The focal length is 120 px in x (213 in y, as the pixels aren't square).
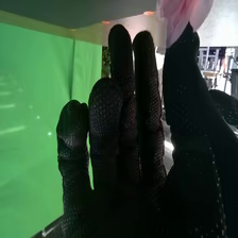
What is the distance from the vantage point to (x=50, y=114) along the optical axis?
3.492 ft

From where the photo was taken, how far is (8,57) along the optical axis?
82.8 centimetres

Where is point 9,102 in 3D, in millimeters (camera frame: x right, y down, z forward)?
(-805, -64, 863)

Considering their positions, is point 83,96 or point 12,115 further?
point 83,96

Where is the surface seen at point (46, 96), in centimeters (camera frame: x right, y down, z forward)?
(-63.3, -10.6, 102.1)

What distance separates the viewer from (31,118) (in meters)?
0.967

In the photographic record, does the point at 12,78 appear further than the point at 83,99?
No

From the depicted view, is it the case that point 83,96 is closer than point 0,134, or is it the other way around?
point 0,134

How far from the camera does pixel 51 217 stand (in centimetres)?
121.2

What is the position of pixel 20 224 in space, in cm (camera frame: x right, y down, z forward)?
(-87.7, 52.9, 105.2)

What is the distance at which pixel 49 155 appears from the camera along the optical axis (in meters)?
1.103

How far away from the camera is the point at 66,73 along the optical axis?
111.9cm

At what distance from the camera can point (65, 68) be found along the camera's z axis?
1.108m

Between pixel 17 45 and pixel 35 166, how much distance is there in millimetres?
562

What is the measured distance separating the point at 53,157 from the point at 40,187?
0.181 meters

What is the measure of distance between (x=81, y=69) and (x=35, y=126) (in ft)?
1.617

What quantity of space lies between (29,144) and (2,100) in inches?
9.84

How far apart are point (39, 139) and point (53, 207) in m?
0.445

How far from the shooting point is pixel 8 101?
0.859 m

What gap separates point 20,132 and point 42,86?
25.8cm

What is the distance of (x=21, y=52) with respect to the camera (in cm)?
86.9
